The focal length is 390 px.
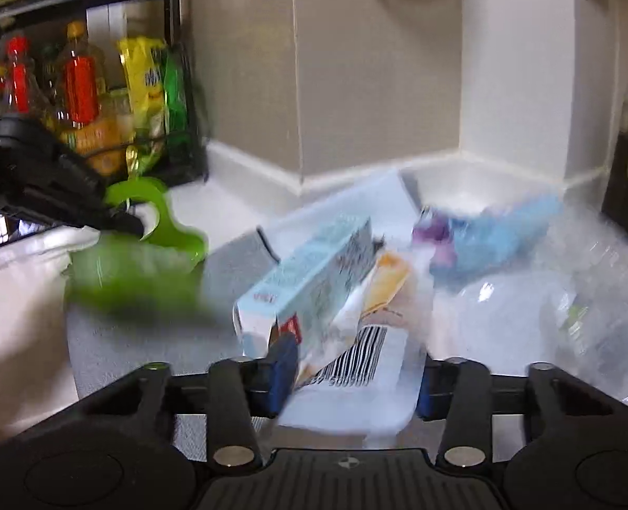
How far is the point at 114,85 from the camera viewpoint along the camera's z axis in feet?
1.74

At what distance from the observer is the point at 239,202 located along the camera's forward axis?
1.551ft

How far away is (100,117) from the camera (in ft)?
1.63

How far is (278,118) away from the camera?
36.2 cm

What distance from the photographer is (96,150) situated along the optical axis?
0.50 m

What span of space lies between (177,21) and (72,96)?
0.20 meters

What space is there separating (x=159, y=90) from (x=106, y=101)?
0.09m

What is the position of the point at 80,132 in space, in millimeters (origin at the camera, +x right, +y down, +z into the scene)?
(-339, -172, 479)

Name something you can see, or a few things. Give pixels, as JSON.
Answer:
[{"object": "barcoded wrapper", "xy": [370, 361]}, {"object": "pale blue carton", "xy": [312, 278]}]

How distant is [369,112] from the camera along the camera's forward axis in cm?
35.8

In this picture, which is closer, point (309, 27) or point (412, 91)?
point (309, 27)

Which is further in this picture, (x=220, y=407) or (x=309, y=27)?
(x=309, y=27)

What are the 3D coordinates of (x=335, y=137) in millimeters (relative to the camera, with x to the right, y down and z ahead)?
(18, -109, 356)

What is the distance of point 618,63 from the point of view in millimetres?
329

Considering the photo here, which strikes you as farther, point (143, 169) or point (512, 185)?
point (143, 169)

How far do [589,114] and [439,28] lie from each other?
0.18m

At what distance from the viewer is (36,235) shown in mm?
452
